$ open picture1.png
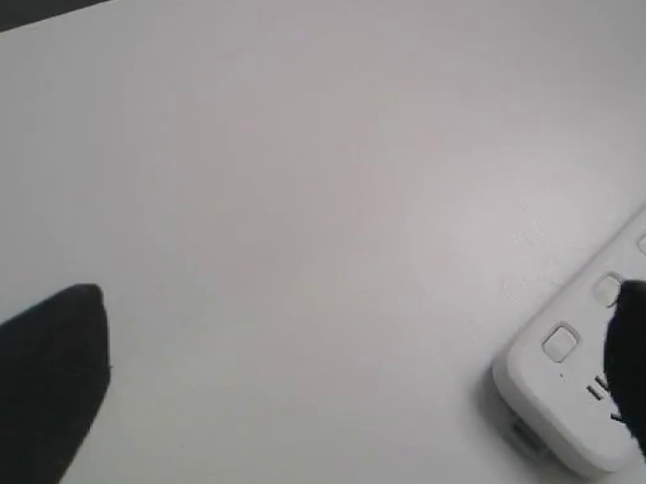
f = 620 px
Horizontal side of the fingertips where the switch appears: right
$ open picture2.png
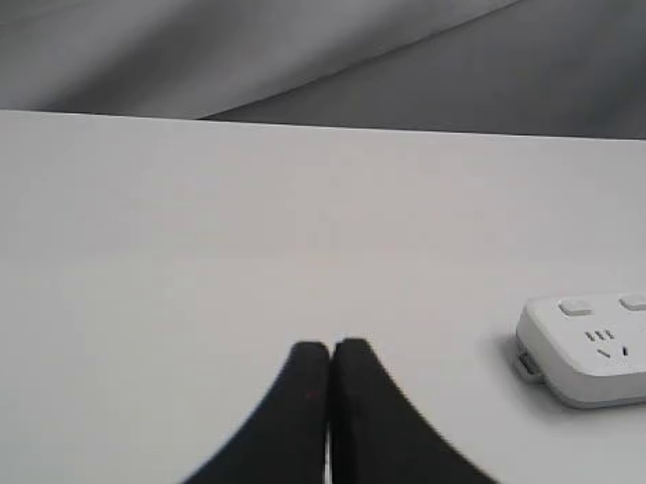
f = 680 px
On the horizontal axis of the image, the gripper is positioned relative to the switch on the left.
